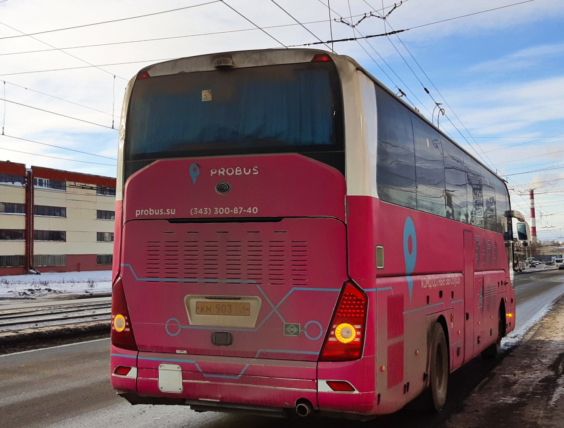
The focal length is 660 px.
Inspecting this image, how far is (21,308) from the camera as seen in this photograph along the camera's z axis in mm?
22470

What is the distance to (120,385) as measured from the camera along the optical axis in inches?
218

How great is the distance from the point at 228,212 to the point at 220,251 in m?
0.33

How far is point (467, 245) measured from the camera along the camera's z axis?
885 cm

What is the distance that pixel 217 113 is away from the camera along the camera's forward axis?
5.62 metres

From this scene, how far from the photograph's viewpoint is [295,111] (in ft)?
17.7

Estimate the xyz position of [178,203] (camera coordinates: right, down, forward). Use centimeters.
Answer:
(-87, -9, 554)

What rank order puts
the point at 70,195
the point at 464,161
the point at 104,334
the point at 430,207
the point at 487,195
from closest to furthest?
the point at 430,207 → the point at 464,161 → the point at 487,195 → the point at 104,334 → the point at 70,195

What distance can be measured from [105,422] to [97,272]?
67459 mm

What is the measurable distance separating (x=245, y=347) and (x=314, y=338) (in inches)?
22.3

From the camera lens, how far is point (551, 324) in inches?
676

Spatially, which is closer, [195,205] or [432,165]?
[195,205]

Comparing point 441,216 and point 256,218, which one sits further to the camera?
point 441,216

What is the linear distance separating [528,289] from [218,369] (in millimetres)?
36027

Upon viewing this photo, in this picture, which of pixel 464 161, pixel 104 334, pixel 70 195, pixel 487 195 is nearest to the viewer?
pixel 464 161

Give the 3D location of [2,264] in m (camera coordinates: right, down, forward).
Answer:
(-25.92, 4.70, 60.87)

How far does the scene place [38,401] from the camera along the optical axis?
7.26 m

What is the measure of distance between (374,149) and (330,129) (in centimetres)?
43

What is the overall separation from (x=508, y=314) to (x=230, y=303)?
329 inches

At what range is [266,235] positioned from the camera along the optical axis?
5282mm

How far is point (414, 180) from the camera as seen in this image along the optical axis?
6.51m

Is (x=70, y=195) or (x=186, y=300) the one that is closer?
(x=186, y=300)

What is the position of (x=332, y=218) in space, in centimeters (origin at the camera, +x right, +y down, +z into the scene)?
(39, 3, 513)
